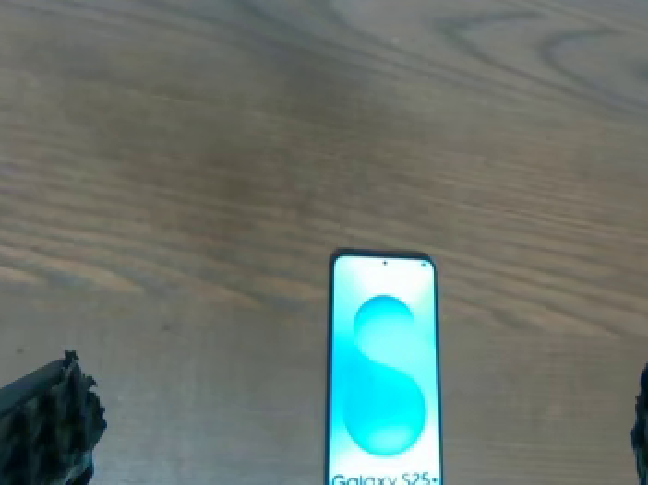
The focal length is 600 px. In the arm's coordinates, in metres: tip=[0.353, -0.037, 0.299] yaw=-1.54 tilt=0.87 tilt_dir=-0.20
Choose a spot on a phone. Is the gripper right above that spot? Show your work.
Phone: pixel (383, 460)
Spot straight below the gripper: (240, 425)
Error right in the image ≈ 0.090 m
Error up in the image ≈ -0.019 m
Image right, in the arm's axes = (cos(yaw), sin(yaw)) = (cos(-1.54), sin(-1.54)) = (0.031, -1.000)
Image up, in the arm's axes = (-sin(yaw), cos(yaw)) = (1.000, 0.031)
Move = error right × image right + error up × image up = 0.090 × (0.031, -1.000) + (-0.019) × (1.000, 0.031) = (-0.016, -0.091) m
New position = tip + move = (0.353, -0.037) + (-0.016, -0.091) = (0.337, -0.128) m
Length of the move = √((-0.016)² + (-0.091)²) = 0.092 m
Lined up (within 0.02 m)? 0.092 ≥ 0.02, so no
